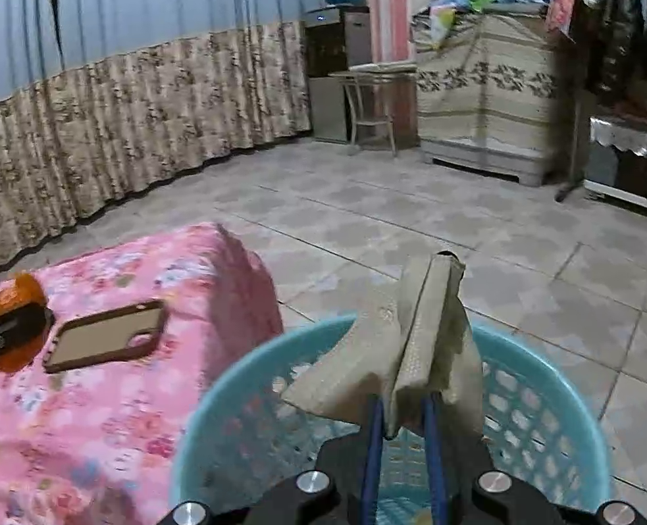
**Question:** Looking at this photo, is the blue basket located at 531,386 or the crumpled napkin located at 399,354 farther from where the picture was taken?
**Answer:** The blue basket

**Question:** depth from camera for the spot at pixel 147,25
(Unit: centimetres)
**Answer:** 210.2 cm

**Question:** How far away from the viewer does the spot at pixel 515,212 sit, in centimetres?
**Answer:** 155.2 cm

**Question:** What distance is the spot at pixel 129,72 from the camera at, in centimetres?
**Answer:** 216.4 cm

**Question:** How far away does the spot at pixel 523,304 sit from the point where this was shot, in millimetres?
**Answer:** 1041 mm

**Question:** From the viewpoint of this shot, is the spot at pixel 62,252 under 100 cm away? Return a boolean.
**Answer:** False

